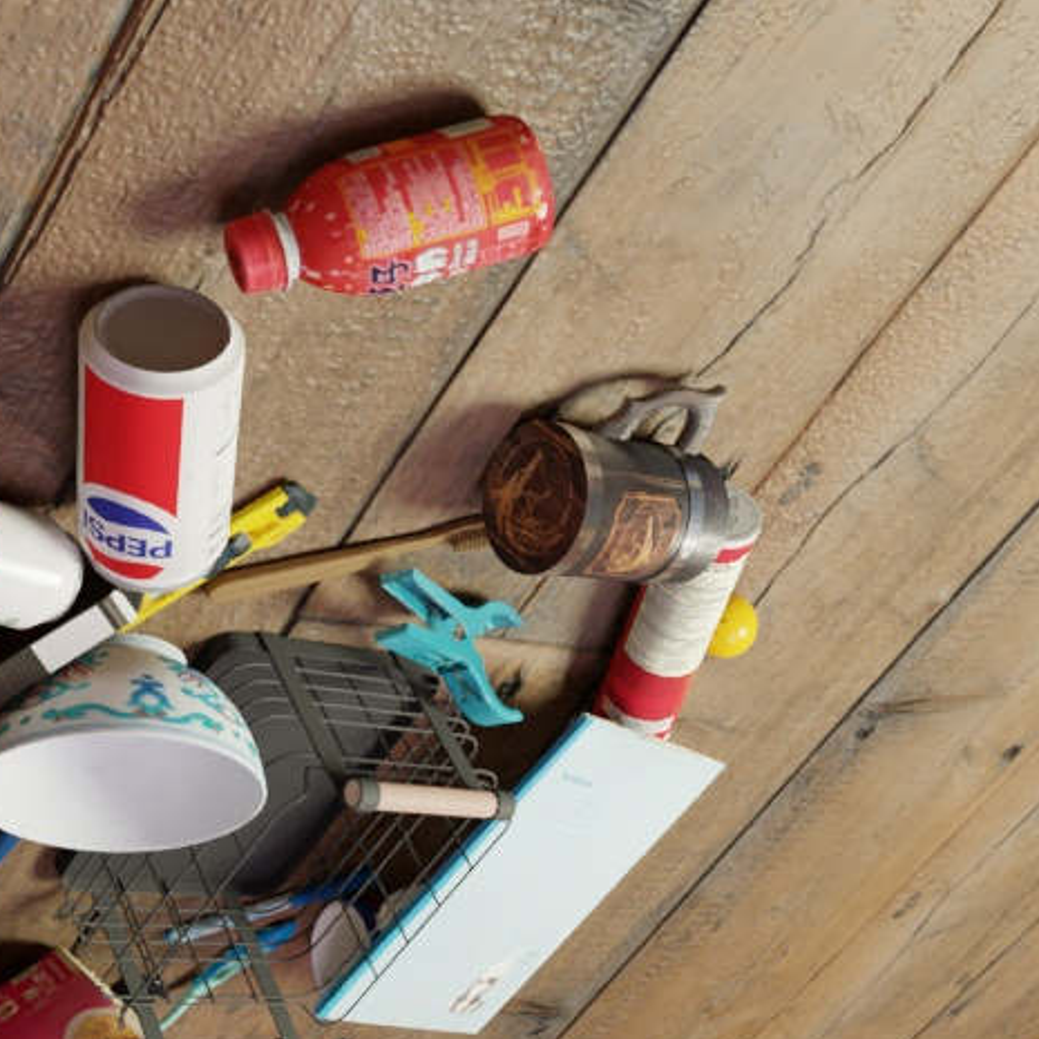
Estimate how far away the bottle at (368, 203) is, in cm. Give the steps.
Endpoints: (227, 263), (549, 174)
True span ≈ 14.3 cm
Span in the image = √((549 - 227)² + (263 - 174)²) = 334 px
Focal length ≈ 2050 px
Depth = focal length · true span / span in the image = 2050 · 14.3 / 334 = 87.8 cm
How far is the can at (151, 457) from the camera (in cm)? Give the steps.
Endpoints: (163, 285), (157, 593)
True span ≈ 13.7 cm
Span in the image = √((163 - 157)² + (593 - 285)²) = 308 px
Depth = focal length · true span / span in the image = 2050 · 13.7 / 308 = 91.2 cm
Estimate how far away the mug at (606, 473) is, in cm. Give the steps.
Endpoints: (480, 487), (731, 489)
True span ≈ 13.1 cm
Span in the image = √((731 - 480)² + (489 - 487)²) = 251 px
Depth = focal length · true span / span in the image = 2050 · 13.1 / 251 = 107.0 cm
